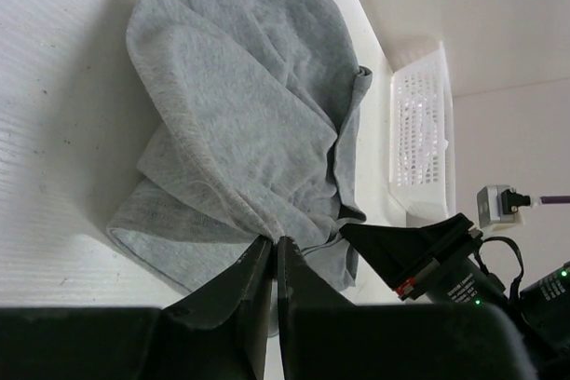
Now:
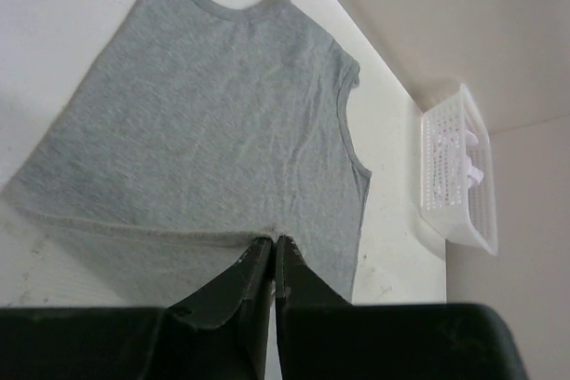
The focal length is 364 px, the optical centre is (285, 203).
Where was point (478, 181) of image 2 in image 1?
[442, 150]
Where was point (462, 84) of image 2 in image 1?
[439, 42]
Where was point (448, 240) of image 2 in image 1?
[408, 212]
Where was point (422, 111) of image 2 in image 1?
[392, 69]
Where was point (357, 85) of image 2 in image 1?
hidden
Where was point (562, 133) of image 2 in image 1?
[524, 102]
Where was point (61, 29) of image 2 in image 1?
out of view
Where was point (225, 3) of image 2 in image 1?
out of view
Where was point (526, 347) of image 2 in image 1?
hidden
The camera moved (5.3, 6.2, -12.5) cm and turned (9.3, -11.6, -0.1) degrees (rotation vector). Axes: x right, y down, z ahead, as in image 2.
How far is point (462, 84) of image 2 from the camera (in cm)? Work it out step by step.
Same point in image 1: (439, 42)
Lens distortion: small
Without the rotation = (439, 42) rotated by (-9.3, 11.6, 0.1) degrees = (523, 95)
Shift in x = 523 - 462 = 61 px
Pixels from centre = 523 - 285 = 238 px
Depth = (focal length * move right - pixels from centre * move ahead) / shift = (364 * 5.3 - 238 * (-12.5)) / 61 = (1929.2 - (-2975)) / 61 = 4904.2 / 61 = 80.4 cm
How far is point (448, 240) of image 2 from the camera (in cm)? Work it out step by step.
Same point in image 1: (408, 212)
Lens distortion: small
Without the rotation = (408, 212) rotated by (-9.3, 11.6, 0.1) degrees = (501, 276)
Shift in x = 501 - 448 = 53 px
Pixels from centre = 501 - 285 = 216 px
Depth = (focal length * move right - pixels from centre * move ahead) / shift = (364 * 5.3 - 216 * (-12.5)) / 53 = (1929.2 - (-2700)) / 53 = 4629.2 / 53 = 87.3 cm
